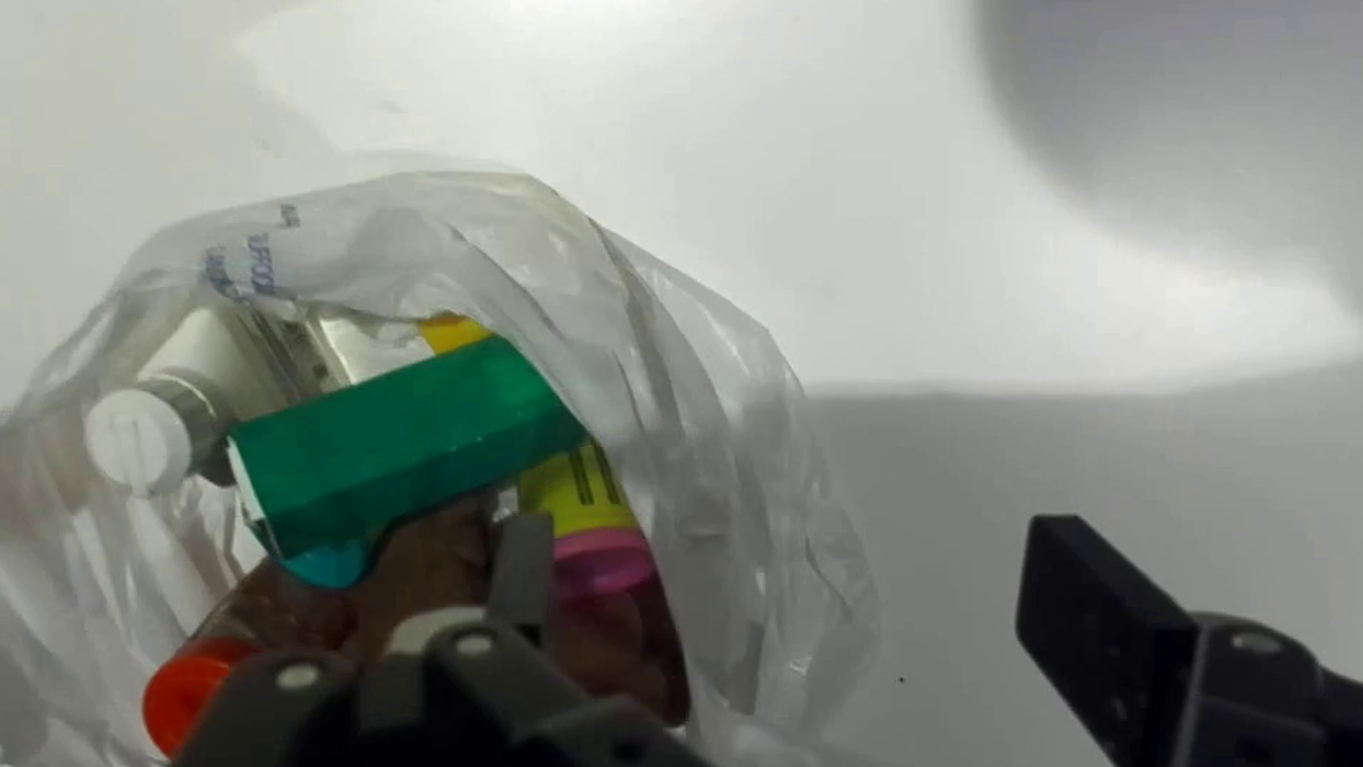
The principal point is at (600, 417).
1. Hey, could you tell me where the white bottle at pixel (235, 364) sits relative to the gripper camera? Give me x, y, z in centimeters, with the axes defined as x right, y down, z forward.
(-11.4, -1.8, 32.8)
